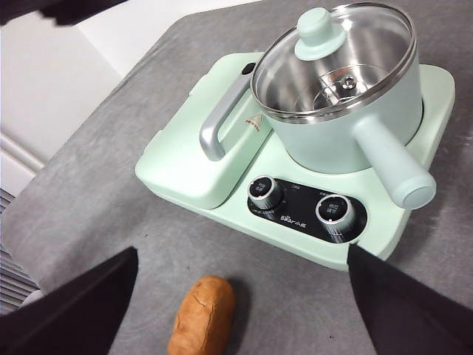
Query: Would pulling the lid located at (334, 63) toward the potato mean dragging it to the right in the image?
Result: no
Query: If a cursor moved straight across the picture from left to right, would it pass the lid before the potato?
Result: no
